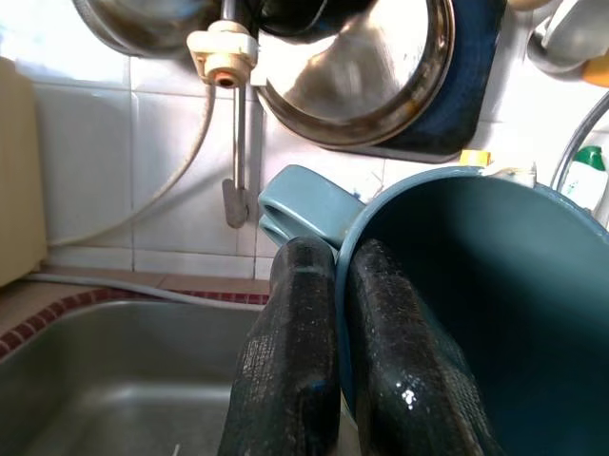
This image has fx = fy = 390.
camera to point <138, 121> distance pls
0.559m

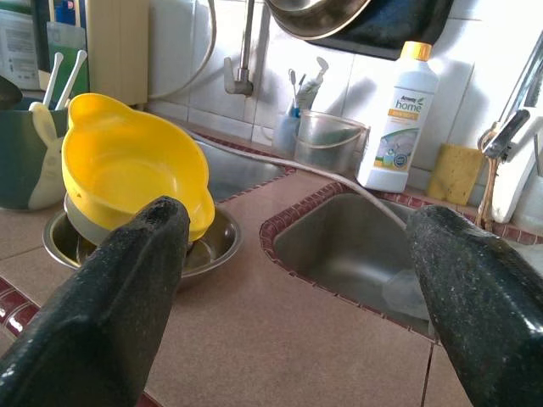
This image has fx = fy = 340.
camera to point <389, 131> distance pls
0.526m

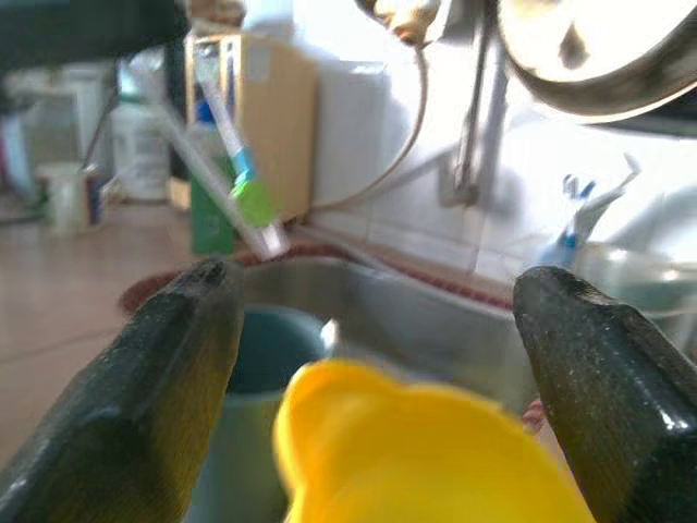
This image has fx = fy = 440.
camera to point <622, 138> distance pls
0.488m

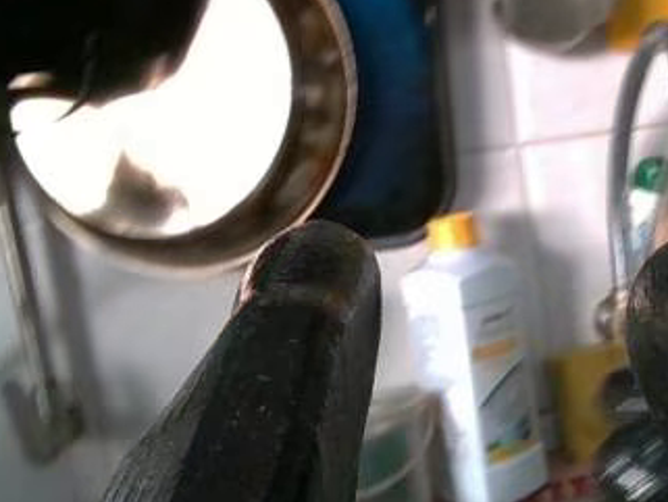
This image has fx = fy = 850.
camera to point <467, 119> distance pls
0.715m

